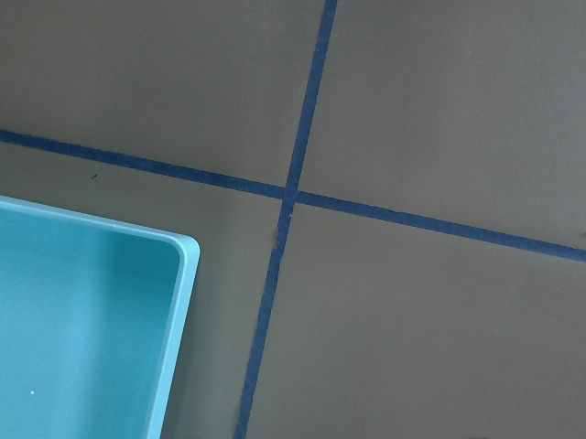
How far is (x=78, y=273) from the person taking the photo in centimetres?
34.7

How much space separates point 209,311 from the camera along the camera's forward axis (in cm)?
35.6

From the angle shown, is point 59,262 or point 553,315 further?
point 553,315

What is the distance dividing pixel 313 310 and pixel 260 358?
6.0cm

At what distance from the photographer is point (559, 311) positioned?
14.53 inches

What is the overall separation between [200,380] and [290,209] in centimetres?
16.3

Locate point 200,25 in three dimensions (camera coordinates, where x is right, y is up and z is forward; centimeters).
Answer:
(-7.7, 16.0, 35.1)

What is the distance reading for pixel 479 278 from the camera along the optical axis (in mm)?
365

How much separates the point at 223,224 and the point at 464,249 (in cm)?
20.7

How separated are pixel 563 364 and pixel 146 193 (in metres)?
0.389

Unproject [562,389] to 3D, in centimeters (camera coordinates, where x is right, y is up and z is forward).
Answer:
(23.6, -15.1, 37.1)

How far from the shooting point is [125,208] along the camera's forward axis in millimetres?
351

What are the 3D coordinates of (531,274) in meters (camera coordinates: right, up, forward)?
(0.206, -0.049, 0.367)

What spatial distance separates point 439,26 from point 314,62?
11.1 centimetres

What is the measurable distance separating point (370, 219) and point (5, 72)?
12.75 inches

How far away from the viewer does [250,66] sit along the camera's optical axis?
353 mm

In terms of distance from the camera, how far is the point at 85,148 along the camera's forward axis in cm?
34.9

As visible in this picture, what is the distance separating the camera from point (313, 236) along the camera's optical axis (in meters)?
0.358

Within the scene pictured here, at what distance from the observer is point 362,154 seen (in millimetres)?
359
